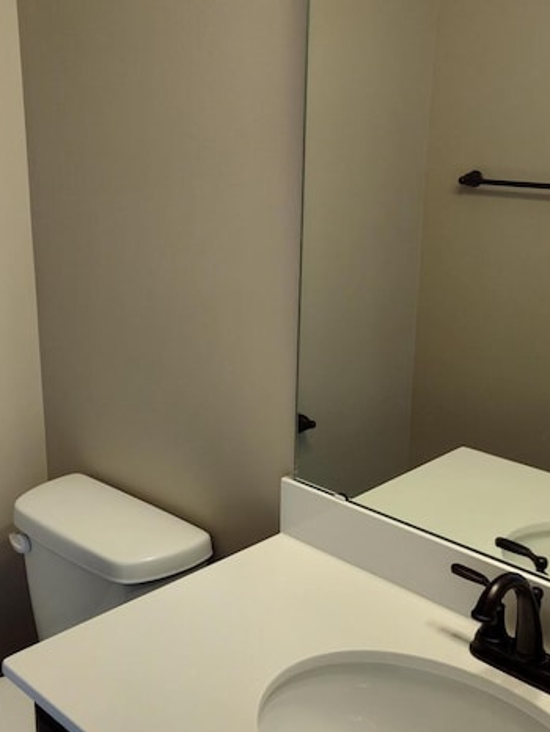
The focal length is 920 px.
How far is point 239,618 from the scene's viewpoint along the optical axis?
128 centimetres

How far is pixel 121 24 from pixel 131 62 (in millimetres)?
69

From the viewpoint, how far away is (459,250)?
4.36 feet

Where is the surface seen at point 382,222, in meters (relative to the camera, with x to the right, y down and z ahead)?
(0.16, -0.22, 1.41)

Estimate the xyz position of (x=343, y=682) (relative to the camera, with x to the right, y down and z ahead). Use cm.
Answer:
(9, 42, 122)

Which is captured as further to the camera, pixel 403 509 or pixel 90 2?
pixel 90 2

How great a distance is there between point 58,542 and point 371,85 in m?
0.99

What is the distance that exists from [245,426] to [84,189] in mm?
603

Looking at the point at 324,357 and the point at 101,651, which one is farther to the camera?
the point at 324,357

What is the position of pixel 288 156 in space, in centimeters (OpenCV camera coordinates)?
(2, -33, 147)

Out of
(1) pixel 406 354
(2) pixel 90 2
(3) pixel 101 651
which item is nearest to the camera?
(3) pixel 101 651

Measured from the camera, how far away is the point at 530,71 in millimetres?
1209

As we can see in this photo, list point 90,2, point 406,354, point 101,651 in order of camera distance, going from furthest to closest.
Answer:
1. point 90,2
2. point 406,354
3. point 101,651

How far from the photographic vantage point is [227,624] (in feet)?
4.13

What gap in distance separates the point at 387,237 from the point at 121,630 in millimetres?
692

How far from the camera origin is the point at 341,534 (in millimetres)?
1451

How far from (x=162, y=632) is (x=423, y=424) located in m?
0.49

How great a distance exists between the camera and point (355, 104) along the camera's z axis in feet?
4.55

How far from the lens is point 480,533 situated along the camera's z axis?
4.29ft

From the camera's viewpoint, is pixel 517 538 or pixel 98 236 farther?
pixel 98 236

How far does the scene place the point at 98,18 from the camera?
5.58 feet

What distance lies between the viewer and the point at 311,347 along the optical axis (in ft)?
4.93

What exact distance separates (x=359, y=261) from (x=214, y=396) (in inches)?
16.1
